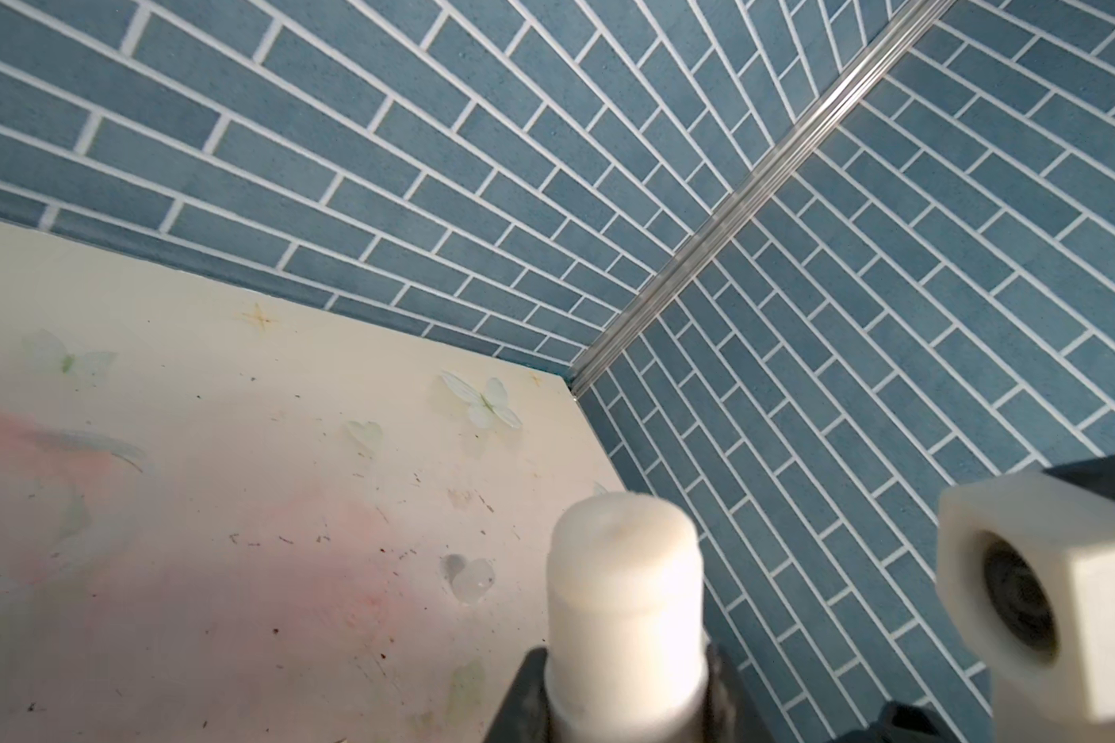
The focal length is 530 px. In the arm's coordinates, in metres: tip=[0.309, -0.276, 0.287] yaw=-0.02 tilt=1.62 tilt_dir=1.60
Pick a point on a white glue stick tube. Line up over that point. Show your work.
White glue stick tube: at (624, 675)
Going straight down, the gripper lands: below the image
Offset right in the image ≈ -0.013 m
Offset up in the image ≈ -0.016 m, after correcting for the viewing angle (in raw pixels, the point is above the landing spot)
Image right, in the arm's axes = (cos(yaw), sin(yaw)) = (cos(-0.02), sin(-0.02)) = (1.000, -0.020)
Image up, in the arm's axes = (-sin(yaw), cos(yaw)) = (0.020, 1.000)
Move = offset right × image right + offset up × image up = -0.013 × (1.000, -0.020) + (-0.016) × (0.020, 1.000) = (-0.013, -0.016) m
New position = tip + move = (0.309, -0.276) + (-0.013, -0.016) = (0.296, -0.292) m
Length of the move = √((-0.013)² + (-0.016)²) = 0.021 m
Lined up before moving (within 0.02 m)? 0.021 ≥ 0.02, so no
